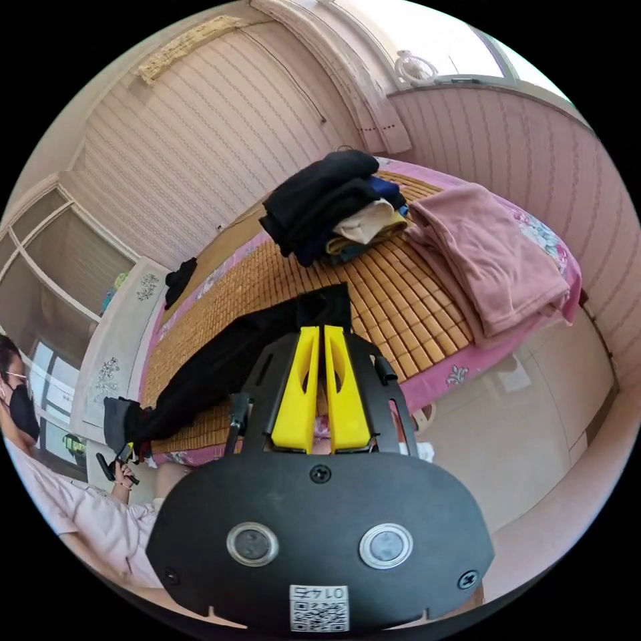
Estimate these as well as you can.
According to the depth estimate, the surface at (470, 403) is 56.0 cm from the camera.
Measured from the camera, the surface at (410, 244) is 40.3 cm away.
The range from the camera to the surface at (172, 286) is 140.8 cm.
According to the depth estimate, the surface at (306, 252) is 41.3 cm from the camera.
